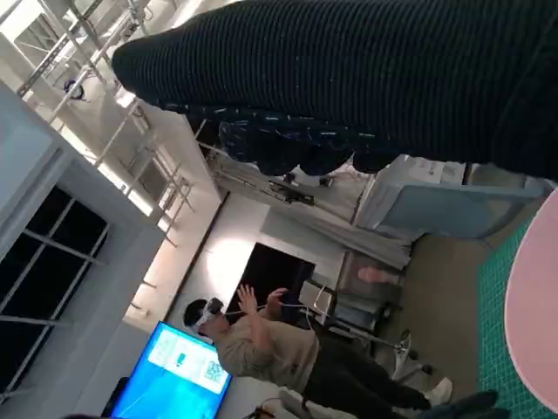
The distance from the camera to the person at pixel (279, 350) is 164.0 cm.
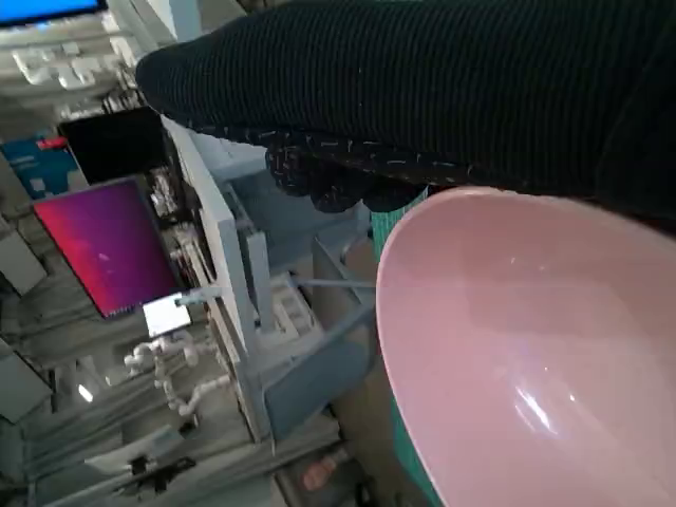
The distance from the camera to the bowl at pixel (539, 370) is 17.8 cm.
